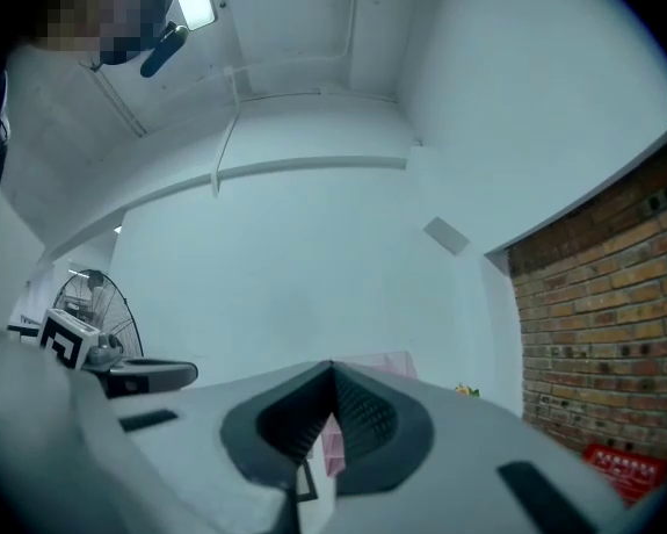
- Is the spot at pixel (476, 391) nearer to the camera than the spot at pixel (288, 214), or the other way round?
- The spot at pixel (476, 391).
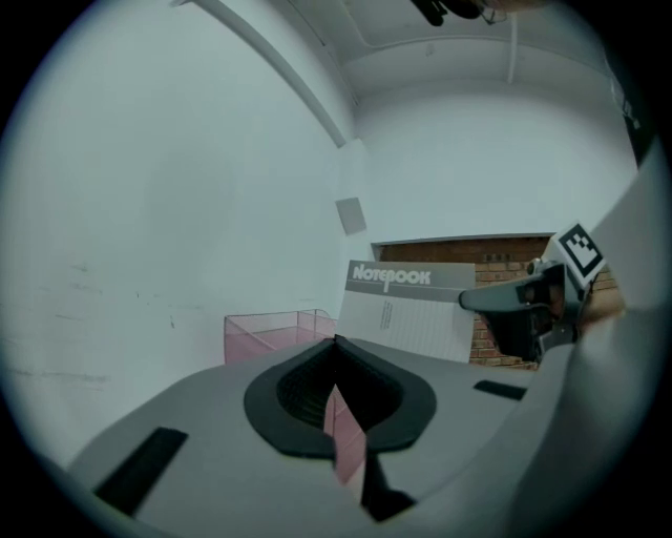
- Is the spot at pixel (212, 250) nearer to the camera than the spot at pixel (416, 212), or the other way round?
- The spot at pixel (212, 250).
